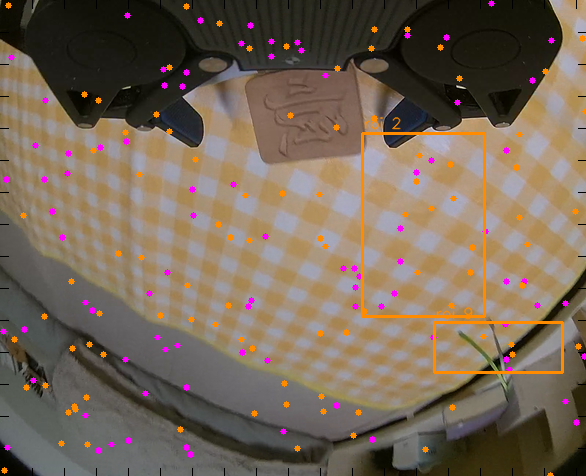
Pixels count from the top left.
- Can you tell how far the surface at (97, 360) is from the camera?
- Around 18.0 inches.
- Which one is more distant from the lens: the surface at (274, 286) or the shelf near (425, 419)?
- The shelf near (425, 419).
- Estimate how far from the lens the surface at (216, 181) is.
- Around 9.1 inches.
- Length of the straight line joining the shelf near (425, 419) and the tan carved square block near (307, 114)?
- Around 20.1 inches.
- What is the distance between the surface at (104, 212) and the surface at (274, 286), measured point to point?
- Around 8.7 inches.
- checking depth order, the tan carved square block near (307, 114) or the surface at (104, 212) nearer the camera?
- The tan carved square block near (307, 114).
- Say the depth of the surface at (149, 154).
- Around 8.9 inches.
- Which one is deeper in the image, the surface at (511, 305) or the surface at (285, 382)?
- The surface at (285, 382).
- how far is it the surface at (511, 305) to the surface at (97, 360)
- Around 31.3 inches.
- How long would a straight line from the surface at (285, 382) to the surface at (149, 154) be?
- Around 15.0 inches.
